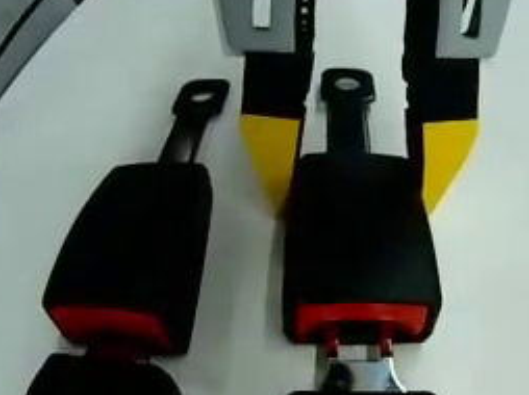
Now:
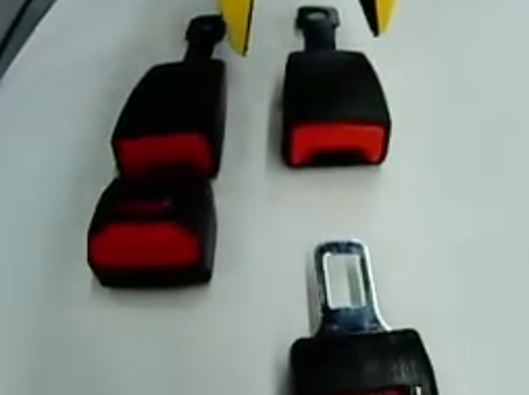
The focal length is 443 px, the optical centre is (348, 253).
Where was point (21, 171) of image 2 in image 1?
out of view
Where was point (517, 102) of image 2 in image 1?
out of view
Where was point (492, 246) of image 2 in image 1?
out of view
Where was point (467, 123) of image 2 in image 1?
out of view
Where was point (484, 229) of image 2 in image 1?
out of view
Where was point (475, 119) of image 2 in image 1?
out of view
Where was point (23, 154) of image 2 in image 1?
out of view
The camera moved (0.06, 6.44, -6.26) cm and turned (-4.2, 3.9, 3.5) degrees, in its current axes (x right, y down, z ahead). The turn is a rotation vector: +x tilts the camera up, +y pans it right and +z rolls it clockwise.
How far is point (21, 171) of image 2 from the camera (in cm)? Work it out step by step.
In image 1: out of view, so can't triangulate
Depth by eye ≈ 20.2 cm
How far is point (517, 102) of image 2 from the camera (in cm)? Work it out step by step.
In image 1: out of view, so can't triangulate
Depth by eye ≈ 26.6 cm
